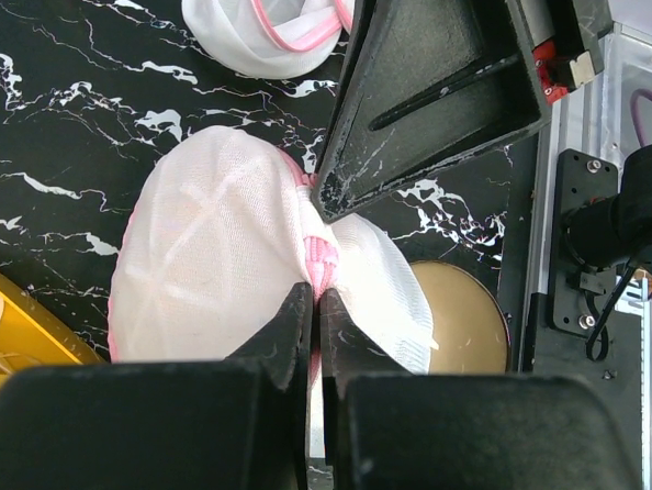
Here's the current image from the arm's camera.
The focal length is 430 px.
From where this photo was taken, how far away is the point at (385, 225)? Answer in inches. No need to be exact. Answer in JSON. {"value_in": 16}
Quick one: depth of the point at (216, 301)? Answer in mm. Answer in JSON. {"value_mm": 170}
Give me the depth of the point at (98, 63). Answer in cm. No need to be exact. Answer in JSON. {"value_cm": 39}
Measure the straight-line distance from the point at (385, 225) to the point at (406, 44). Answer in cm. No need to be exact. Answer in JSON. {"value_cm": 28}
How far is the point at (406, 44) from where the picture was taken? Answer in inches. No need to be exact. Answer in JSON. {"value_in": 5}
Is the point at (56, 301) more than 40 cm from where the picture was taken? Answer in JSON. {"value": false}
